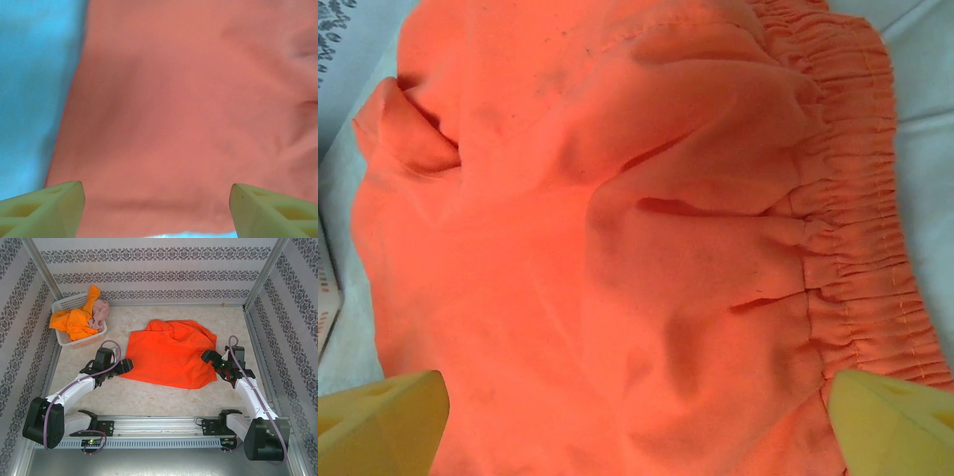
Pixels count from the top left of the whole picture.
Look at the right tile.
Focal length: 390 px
With respect to the fingers, the gathered waistband seen at (855, 199) is located on the right.
Projected onto the approach axis, the distance from the fingertips to the gathered waistband seen at (855, 199) comes to 62 millimeters.
Viewed through the wrist-mounted camera, the gathered waistband seen at (855, 199) is displaced vertically from the gripper's boresight by 26 millimeters up.
